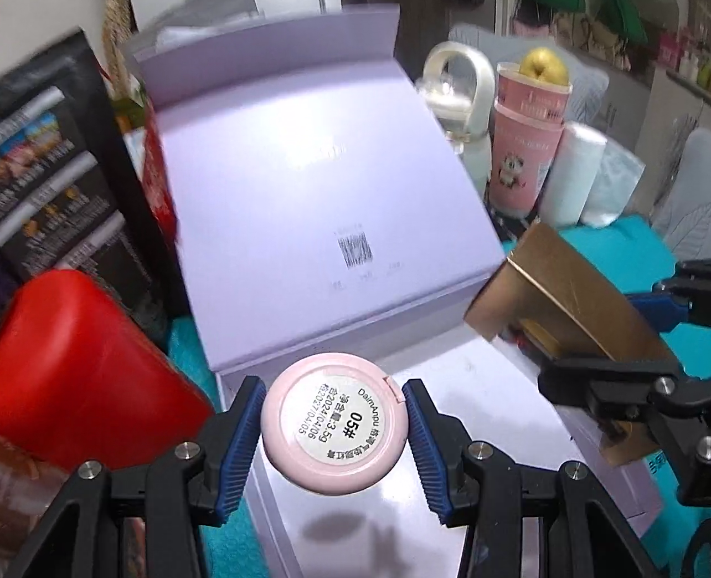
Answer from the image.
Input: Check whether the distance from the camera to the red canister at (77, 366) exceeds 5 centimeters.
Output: Yep
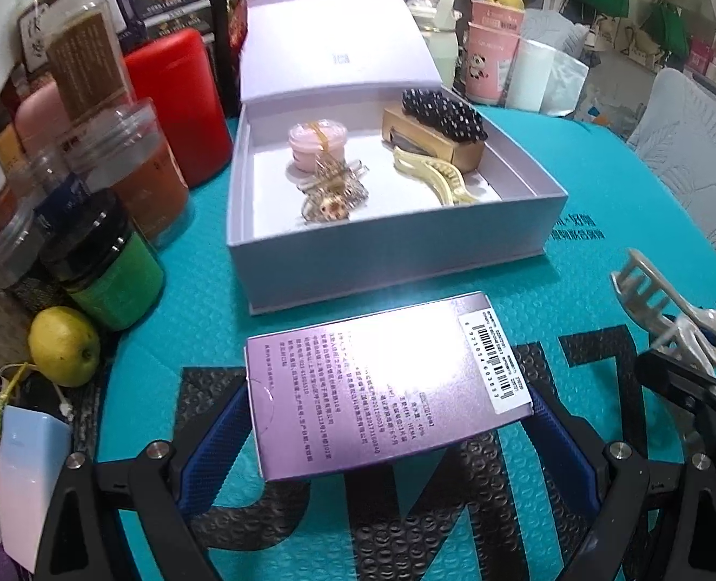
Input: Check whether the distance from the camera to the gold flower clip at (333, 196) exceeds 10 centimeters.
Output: Yep
